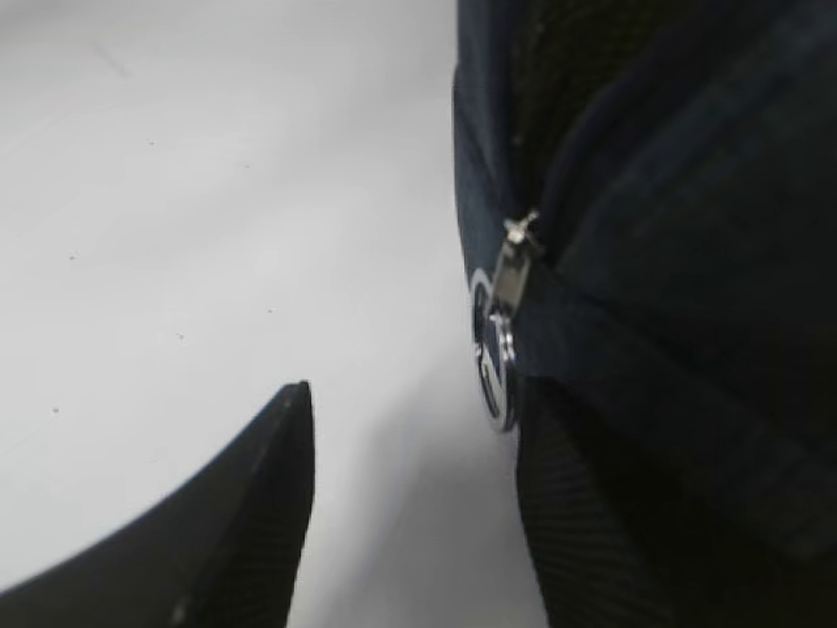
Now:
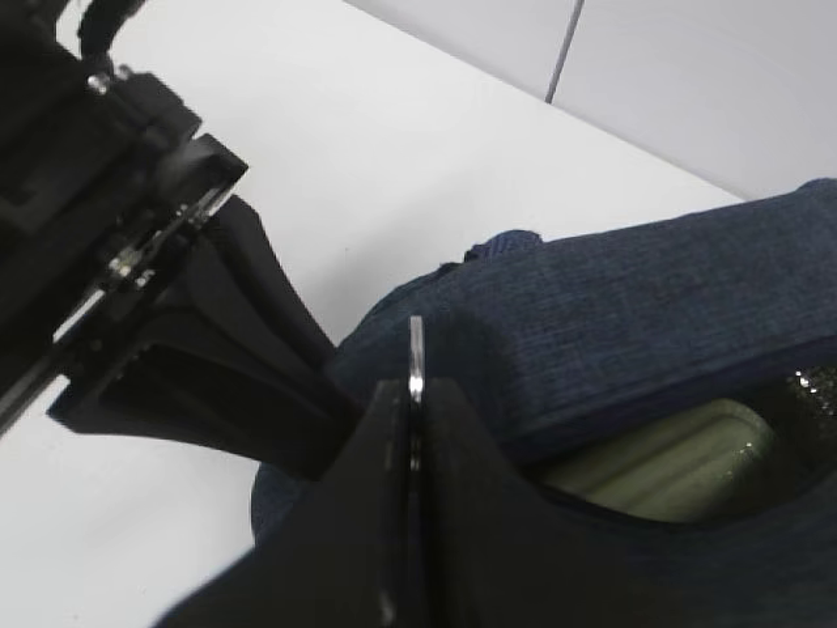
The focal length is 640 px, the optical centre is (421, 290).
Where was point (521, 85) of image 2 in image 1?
out of view
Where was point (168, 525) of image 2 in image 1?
[272, 226]
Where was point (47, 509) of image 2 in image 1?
[120, 204]
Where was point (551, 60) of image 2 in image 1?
out of view
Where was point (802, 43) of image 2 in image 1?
out of view
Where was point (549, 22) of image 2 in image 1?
out of view
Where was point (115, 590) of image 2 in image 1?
[205, 297]
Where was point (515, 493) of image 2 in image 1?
on the gripper
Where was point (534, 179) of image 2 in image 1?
out of view
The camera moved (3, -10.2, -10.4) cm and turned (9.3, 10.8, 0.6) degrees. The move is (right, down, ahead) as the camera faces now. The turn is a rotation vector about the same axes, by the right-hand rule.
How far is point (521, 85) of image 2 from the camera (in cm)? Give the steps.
Same point in image 1: out of view, so can't triangulate
Depth ≈ 59.9 cm
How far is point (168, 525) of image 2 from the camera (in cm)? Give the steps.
Same point in image 1: (272, 226)
Lens distortion: small
With the camera's turn undone = (272, 226) rotated by (-9.3, -10.8, -0.6) degrees = (138, 332)
Disparity in y = 332 - 525 = -193 px
Pixels from centre = 332 - 290 = 42 px
Depth = (focal length * move down - pixels from centre * move ahead) / disparity = (640 * (-10.2) - 42 * (-10.4)) / (-193) = (-6528 - (-436.8)) / (-193) = -6091.2 / (-193) = 31.6 cm
